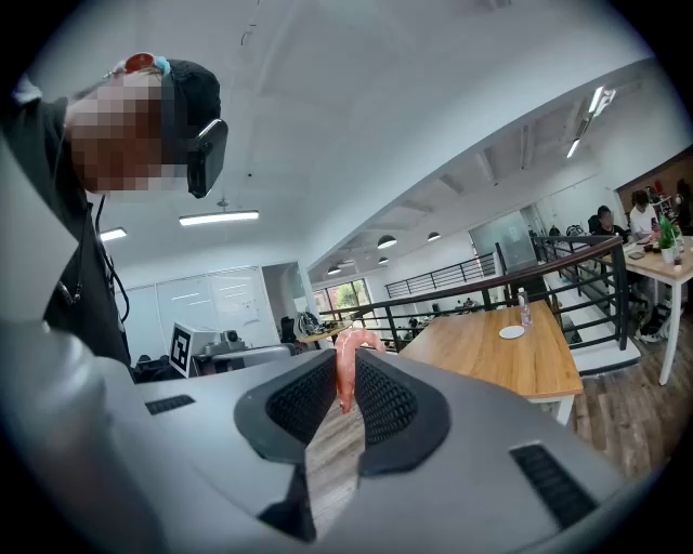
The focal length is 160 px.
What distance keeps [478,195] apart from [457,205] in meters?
0.77

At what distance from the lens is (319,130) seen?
170.4 cm

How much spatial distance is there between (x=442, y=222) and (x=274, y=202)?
18.004 ft

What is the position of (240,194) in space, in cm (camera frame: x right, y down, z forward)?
(-176.2, -129.7, 226.2)

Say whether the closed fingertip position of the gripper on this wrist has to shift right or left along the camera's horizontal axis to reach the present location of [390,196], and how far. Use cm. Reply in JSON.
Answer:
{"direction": "right", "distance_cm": 42.5}

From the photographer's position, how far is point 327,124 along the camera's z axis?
1.65 m

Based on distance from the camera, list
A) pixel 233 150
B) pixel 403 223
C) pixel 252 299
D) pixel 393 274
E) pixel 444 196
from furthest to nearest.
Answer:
1. pixel 393 274
2. pixel 403 223
3. pixel 444 196
4. pixel 252 299
5. pixel 233 150

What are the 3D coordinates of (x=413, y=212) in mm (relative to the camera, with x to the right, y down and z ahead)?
(2100, -1955, 4920)

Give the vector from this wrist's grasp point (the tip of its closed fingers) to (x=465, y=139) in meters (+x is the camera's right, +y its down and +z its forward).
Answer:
(0.861, -1.033, 0.733)

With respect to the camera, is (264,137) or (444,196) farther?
(444,196)

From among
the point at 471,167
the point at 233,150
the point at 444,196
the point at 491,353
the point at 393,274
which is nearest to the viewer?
the point at 491,353

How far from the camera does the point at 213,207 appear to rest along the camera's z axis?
7.310 ft

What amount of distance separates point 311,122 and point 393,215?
12.329 feet

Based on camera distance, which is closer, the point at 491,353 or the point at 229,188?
the point at 491,353

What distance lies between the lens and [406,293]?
6.97 meters

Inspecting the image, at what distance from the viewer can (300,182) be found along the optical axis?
2.58 meters

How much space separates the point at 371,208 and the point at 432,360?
1549mm

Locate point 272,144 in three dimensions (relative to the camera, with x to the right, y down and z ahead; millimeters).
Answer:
(-972, -1651, 1671)

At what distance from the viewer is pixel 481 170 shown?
325.6 centimetres

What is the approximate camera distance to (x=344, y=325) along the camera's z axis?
2327 millimetres

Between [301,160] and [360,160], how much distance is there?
98.2cm

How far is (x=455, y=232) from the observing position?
514.3cm

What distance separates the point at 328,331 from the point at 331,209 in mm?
1772

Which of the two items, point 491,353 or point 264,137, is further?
point 264,137

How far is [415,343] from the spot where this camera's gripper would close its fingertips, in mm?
1134

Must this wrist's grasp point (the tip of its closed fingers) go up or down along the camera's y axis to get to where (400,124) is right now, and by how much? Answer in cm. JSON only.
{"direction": "up", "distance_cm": 149.7}

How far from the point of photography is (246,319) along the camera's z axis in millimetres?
2396
